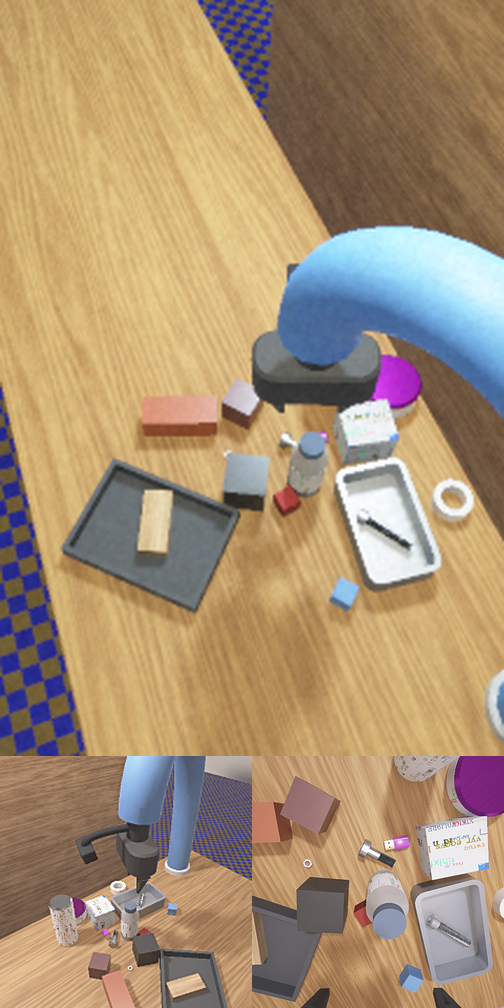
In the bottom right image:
In this image, the depth of the nut at (306, 864) is roughly 11 in.
The distance from the nut at (306, 864) to the plug at (397, 843) is 5 in.
A string stretched from the block at (322, 905) to the bolt at (375, 854) would measure 3 in.
